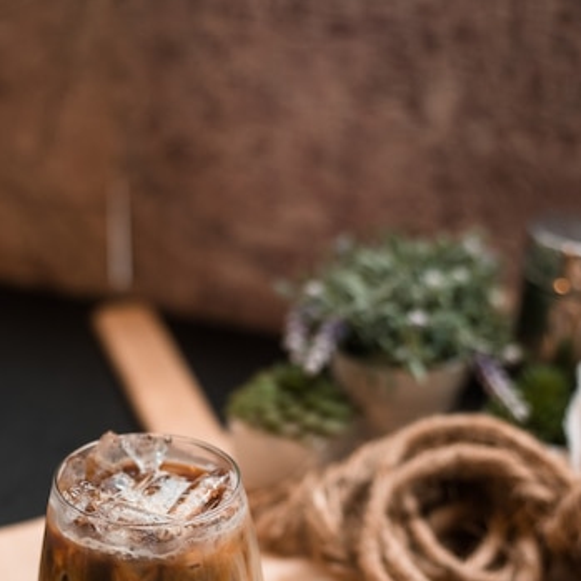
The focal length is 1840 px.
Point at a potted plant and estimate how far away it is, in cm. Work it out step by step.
Pixel: (398, 320)
Edge pixels: (285, 348), (498, 295)
Size in the image = √((498 − 285)² + (348 − 295)²) = 219 px
Physical size ≈ 10.5 cm
Distance from the camera = focal length × physical size ÷ size in the image = 1840 × 10.5 ÷ 219 = 88.2 cm
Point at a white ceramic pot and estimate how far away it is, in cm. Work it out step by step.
Pixel: (398, 390)
Edge pixels: (338, 383), (460, 393)
Size in the image = √((460 − 338)² + (393 − 383)²) = 122 px
Physical size ≈ 5.8 cm
Distance from the camera = focal length × physical size ÷ size in the image = 1840 × 5.8 ÷ 122 = 87.5 cm
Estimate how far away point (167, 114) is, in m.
1.01
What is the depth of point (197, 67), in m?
0.99
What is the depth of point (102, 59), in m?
1.01
